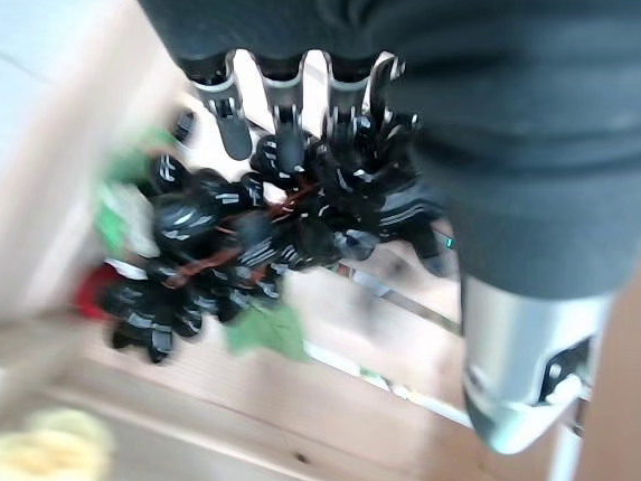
Tell me: pixel x=64, y=209 or pixel x=578, y=280, which is nearer the camera?
Pixel x=578, y=280
Looking at this photo, is pixel x=409, y=121 or pixel x=529, y=352 farther from where the picture was taken?
Pixel x=409, y=121
So how far is pixel x=409, y=121 from pixel x=73, y=58? Roughly is fine.
144 millimetres
Can you see whether pixel x=611, y=211 or pixel x=73, y=58 is farther from the camera?
Pixel x=73, y=58
What distance separates pixel x=571, y=123 from pixel x=64, y=209? Roughly is fine.
213 millimetres
Distance of pixel x=571, y=123 from the lens? Roughly is fine.
47 millimetres
